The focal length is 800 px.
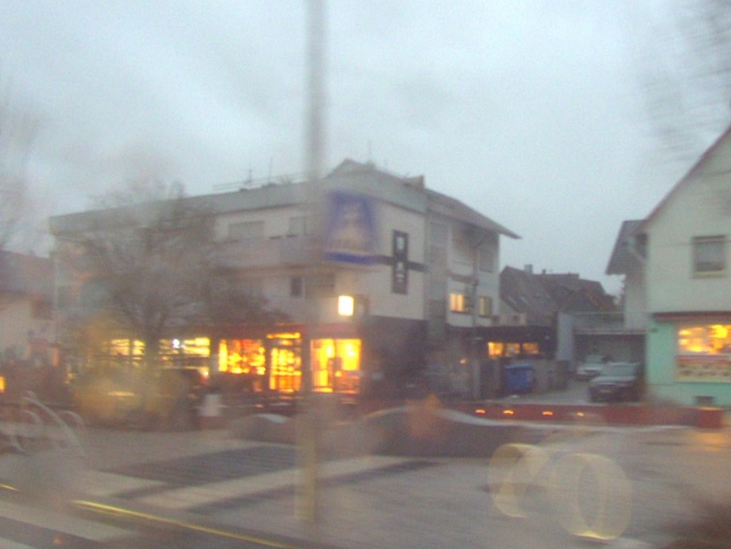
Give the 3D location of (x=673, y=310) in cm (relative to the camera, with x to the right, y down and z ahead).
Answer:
(1114, 126, 2848)

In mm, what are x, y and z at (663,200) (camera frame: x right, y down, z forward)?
(10775, -2591, 28881)

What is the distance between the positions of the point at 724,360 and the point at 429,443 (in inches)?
776

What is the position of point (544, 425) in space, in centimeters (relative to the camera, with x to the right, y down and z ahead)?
(498, 408, 2190)

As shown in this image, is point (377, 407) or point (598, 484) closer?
point (598, 484)

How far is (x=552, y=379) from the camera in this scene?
130ft

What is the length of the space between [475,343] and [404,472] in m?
36.1

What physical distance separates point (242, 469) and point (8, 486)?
3074 millimetres

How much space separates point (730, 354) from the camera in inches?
1082

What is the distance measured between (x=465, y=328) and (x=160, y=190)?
88.0 feet

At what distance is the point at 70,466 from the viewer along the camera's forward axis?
1236 cm

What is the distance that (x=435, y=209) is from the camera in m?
8.28

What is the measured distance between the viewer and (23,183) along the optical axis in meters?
15.3

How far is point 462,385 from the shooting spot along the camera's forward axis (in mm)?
32592

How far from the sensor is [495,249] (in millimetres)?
51839

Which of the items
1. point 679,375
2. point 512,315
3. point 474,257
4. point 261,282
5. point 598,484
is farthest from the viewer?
point 512,315

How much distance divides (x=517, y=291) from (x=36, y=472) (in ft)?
222

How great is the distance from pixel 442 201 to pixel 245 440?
8.48 m

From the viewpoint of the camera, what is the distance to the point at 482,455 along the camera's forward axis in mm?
11667

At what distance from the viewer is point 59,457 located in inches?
547

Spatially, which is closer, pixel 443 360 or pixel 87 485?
pixel 87 485

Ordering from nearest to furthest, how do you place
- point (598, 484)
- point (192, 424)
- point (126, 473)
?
point (598, 484)
point (126, 473)
point (192, 424)
